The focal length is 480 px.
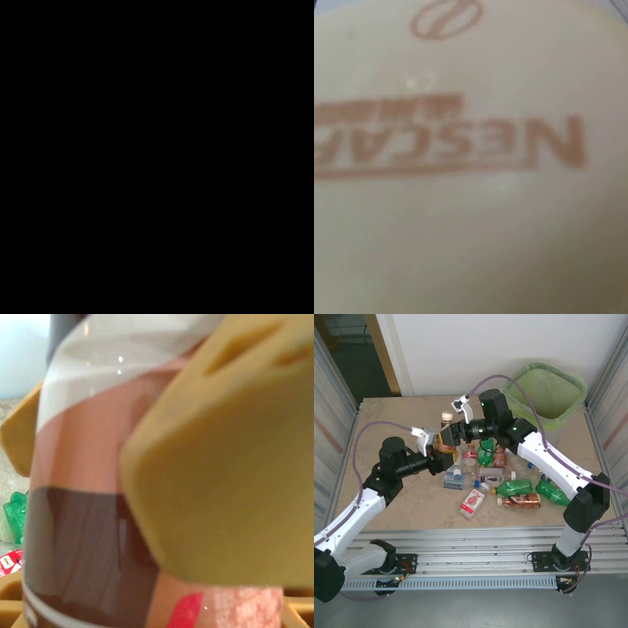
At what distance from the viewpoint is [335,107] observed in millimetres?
66

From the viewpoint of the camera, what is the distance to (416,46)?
7.0cm

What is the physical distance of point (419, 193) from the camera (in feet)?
0.183

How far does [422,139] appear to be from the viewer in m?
0.060

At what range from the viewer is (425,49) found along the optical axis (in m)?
0.070

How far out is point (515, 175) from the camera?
56mm

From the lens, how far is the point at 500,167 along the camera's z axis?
0.056 m

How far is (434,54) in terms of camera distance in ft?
0.226
